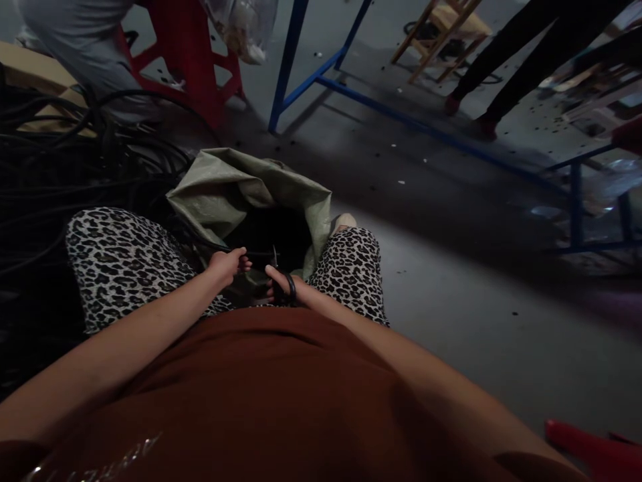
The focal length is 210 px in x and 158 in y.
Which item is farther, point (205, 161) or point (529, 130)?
point (529, 130)

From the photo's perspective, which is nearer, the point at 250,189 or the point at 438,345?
the point at 250,189

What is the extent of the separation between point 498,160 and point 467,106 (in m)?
0.49

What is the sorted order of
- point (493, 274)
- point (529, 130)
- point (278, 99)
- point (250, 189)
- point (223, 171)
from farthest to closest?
point (529, 130) → point (493, 274) → point (278, 99) → point (250, 189) → point (223, 171)

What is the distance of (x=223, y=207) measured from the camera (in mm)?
533

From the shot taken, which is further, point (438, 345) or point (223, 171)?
point (438, 345)

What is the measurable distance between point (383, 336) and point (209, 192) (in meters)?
0.51

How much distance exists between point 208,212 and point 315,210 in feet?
0.94

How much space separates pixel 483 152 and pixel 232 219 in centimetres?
166.2

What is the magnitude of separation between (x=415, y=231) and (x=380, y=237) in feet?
0.65

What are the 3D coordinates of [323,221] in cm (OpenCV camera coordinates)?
(0.3, -6.7, 56.5)

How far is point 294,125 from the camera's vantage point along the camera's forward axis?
3.526 feet

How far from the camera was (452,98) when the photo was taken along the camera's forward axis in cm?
147.6

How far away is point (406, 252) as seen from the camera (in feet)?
3.48

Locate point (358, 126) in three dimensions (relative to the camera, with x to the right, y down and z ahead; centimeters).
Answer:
(20.0, -85.4, 123.0)

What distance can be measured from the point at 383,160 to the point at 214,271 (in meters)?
1.18

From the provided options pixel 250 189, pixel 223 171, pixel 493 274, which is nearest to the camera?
pixel 223 171

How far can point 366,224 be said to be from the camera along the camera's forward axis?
1033 mm

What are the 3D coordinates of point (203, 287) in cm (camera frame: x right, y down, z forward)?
(-18.2, 9.7, 30.3)

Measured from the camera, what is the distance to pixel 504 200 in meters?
1.41

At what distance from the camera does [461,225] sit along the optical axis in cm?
124.0

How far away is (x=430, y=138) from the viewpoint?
4.511 ft

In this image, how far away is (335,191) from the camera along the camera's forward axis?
1033 millimetres
